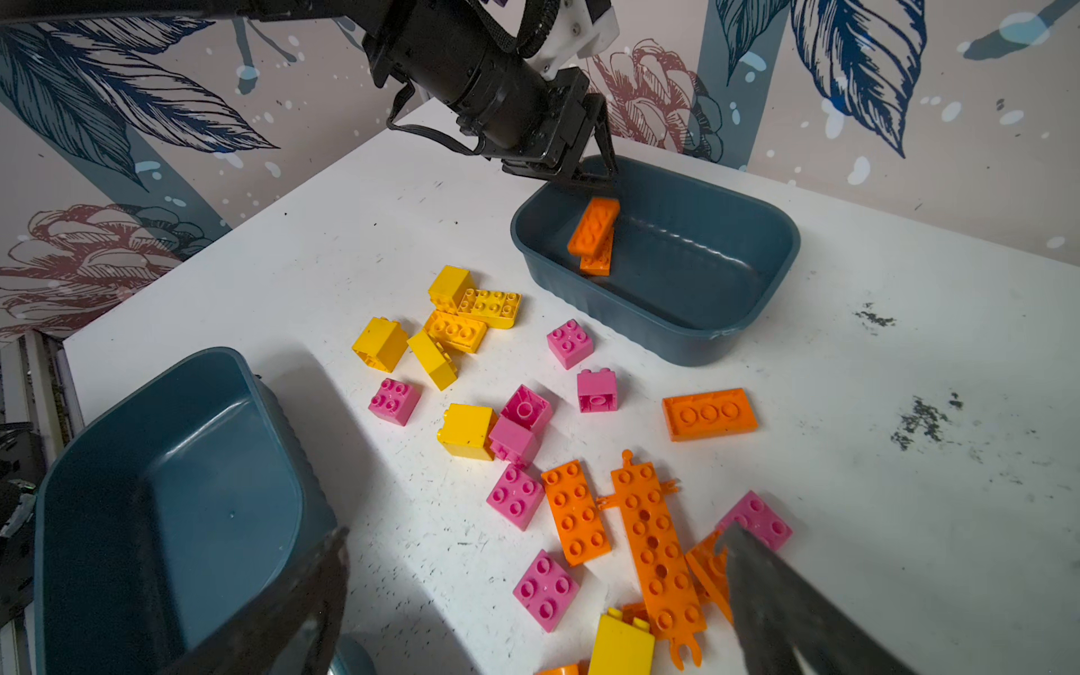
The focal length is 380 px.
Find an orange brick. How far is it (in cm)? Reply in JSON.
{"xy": [718, 413], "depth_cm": 30.0}
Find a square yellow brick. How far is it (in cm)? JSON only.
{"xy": [380, 345], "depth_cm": 37.0}
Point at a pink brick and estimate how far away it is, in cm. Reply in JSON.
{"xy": [515, 498], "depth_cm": 28.1}
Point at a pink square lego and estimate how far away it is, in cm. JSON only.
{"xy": [545, 592], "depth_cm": 24.6}
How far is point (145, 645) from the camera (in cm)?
27.4
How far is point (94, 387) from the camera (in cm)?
44.5
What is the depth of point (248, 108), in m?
0.60
